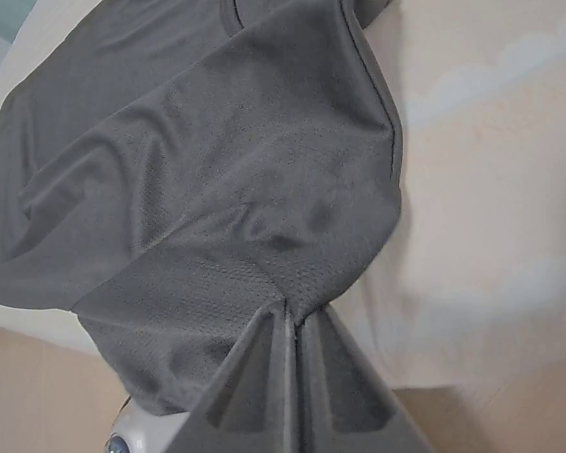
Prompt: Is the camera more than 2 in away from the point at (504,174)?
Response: Yes

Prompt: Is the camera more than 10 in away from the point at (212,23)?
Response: No

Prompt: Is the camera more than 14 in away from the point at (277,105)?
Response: No

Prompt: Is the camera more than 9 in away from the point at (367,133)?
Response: No

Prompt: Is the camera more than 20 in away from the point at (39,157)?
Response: No

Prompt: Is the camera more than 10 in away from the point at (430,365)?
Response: No

